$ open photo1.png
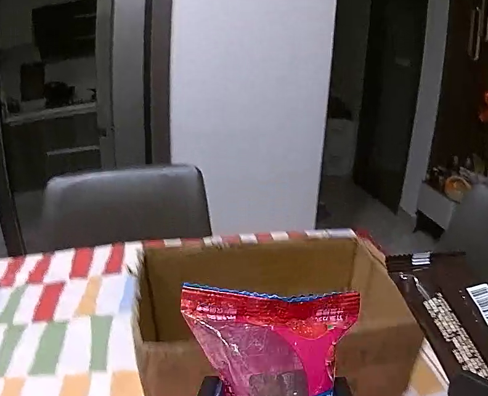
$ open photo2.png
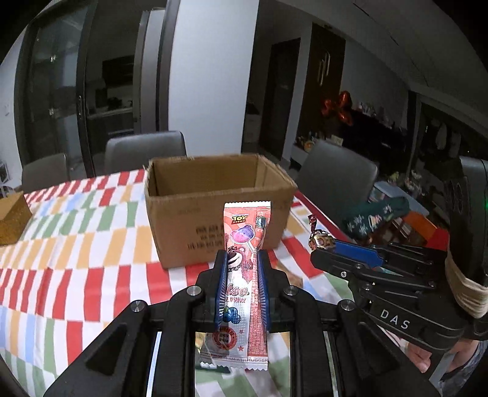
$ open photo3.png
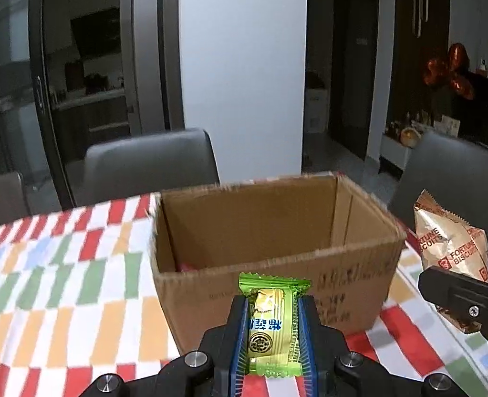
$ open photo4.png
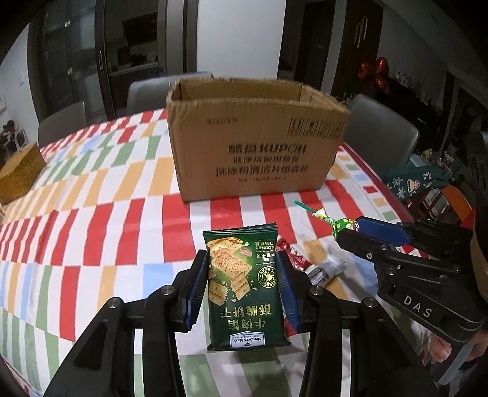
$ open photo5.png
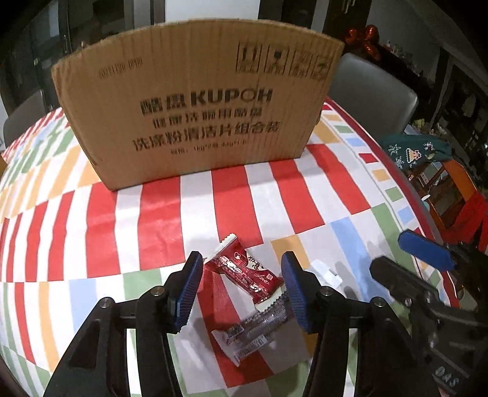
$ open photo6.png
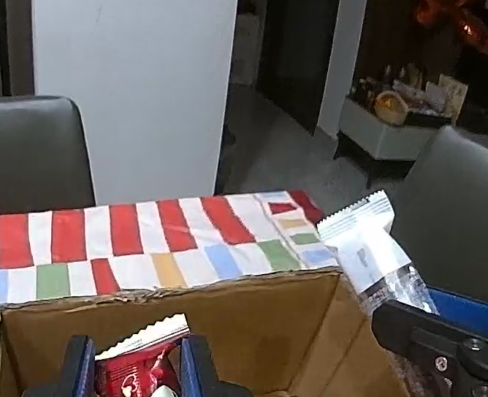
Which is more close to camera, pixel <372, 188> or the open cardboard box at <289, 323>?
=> The open cardboard box at <289, 323>, I think.
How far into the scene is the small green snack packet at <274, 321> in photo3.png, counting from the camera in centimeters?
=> 11 centimetres.
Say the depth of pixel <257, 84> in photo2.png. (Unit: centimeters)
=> Around 303 centimetres.
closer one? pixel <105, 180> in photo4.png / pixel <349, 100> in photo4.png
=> The closer one is pixel <105, 180> in photo4.png.
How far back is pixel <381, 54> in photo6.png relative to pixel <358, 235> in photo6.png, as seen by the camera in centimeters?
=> Around 226 centimetres deeper.
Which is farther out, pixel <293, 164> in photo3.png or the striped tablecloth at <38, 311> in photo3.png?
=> Pixel <293, 164> in photo3.png is deeper.
